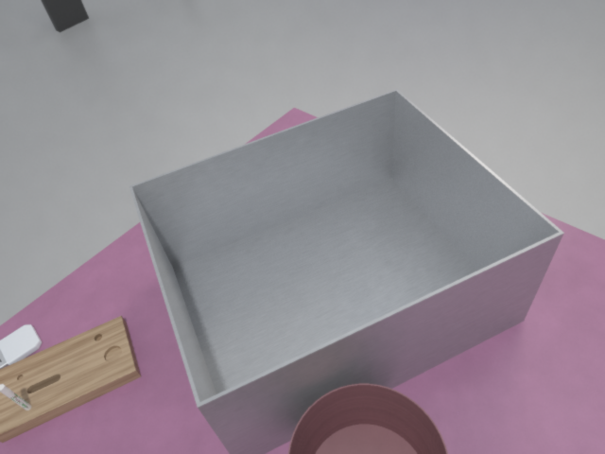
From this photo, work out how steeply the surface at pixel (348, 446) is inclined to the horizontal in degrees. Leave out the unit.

0

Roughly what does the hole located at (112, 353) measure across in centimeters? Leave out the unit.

2

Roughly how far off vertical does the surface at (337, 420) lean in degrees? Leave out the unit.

7

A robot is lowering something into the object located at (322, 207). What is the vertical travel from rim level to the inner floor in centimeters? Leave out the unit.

14

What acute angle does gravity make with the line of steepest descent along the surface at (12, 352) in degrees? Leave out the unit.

89

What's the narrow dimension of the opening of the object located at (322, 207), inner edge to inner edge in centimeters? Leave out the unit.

26

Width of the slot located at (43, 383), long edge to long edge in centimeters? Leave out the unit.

1

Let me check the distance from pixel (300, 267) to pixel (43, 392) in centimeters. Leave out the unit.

31

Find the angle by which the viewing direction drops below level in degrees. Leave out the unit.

48

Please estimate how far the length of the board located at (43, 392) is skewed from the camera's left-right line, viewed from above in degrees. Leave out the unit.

26

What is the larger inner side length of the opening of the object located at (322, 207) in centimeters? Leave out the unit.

32

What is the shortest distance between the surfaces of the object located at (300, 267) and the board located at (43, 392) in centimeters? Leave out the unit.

7

